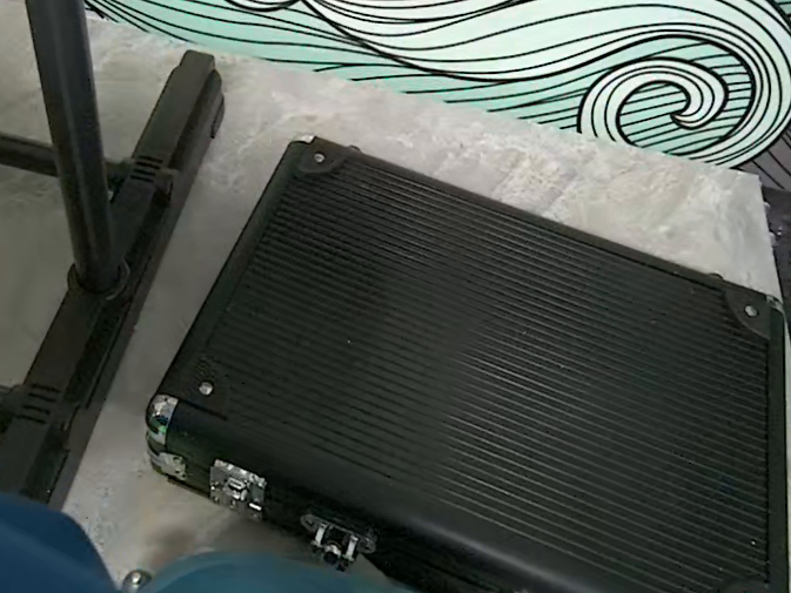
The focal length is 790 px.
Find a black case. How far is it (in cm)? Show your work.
Pixel: (473, 395)
Edges: (200, 313), (785, 520)
Size in the image = sqrt((785 - 200)^2 + (520 - 313)^2) = 621 px
Actual size: about 29.0 cm
Distance = focal length * actual size / size in the image = 790 * 29.0 / 621 = 36.9 cm
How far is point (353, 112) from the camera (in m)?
0.592
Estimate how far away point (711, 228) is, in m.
0.557
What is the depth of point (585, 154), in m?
0.577
